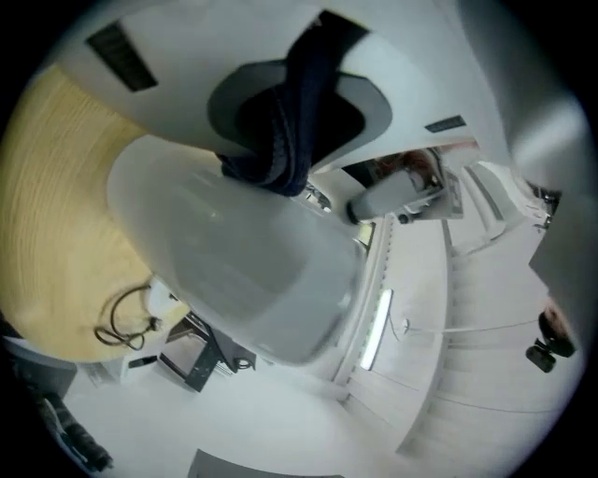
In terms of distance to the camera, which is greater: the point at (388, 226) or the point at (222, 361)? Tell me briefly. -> Looks like the point at (388, 226).
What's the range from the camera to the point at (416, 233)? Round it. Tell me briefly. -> 2.4 m.
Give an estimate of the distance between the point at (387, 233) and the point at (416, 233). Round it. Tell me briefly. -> 0.9 m
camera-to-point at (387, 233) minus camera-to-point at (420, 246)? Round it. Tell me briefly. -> Roughly 1.1 m.
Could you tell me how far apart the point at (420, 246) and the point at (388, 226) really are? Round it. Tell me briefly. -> It's about 1.4 m.
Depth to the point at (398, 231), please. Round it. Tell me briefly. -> Around 3.0 m.
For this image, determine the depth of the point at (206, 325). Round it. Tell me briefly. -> I'd say 0.7 m.
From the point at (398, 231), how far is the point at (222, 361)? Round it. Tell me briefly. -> Around 4.0 m.
